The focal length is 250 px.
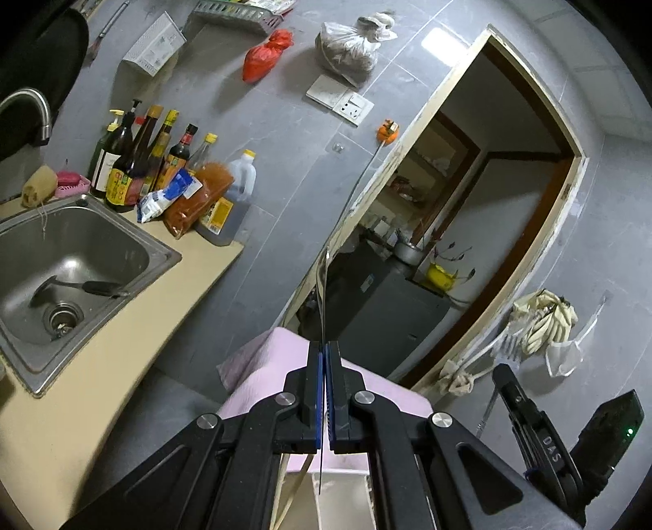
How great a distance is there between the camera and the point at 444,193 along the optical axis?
1.789 metres

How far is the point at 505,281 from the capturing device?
849 mm

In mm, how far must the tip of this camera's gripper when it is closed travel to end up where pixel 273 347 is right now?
329

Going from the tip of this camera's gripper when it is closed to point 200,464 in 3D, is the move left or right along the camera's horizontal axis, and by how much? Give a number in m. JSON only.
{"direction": "left", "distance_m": 0.031}

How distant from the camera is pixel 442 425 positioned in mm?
61

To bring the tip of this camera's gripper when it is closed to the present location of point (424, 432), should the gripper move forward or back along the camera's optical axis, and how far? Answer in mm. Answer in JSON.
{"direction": "back", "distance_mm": 66}

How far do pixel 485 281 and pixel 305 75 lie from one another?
1265mm

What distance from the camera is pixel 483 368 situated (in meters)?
0.848

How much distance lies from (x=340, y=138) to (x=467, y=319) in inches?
34.70

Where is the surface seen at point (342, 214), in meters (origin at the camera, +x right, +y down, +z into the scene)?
(0.056, -0.196, 0.683)

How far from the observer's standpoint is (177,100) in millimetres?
499

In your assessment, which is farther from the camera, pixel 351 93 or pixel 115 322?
pixel 351 93

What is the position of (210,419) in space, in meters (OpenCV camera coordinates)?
(-0.035, 0.042, 0.065)

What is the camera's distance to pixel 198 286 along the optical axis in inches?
17.17

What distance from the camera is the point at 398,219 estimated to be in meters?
2.006

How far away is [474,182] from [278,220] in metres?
1.745

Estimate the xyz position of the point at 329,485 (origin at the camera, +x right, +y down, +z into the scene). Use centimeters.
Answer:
(0.7, 19.0, 18.1)

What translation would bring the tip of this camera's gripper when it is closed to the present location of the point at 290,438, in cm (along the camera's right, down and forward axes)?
(-0.9, 1.2, -6.5)

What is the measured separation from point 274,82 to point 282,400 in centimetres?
73.6

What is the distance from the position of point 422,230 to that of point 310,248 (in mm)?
1502

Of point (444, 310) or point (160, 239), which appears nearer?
point (160, 239)

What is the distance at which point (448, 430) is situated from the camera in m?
0.059

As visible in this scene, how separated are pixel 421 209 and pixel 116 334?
2.150m

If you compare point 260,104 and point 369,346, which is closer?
point 260,104

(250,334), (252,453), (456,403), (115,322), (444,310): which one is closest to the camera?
(252,453)

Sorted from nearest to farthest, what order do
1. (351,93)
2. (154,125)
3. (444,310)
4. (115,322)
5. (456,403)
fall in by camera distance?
(115,322)
(154,125)
(351,93)
(456,403)
(444,310)

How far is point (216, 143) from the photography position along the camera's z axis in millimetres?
574
